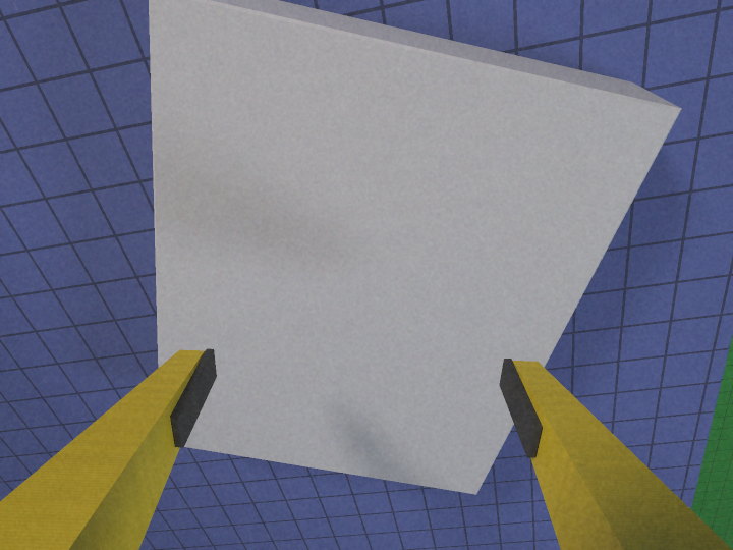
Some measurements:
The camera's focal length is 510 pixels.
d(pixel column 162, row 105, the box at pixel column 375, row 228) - 7.0 centimetres
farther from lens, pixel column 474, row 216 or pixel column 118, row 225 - pixel column 118, row 225
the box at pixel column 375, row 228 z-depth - 15.9 centimetres
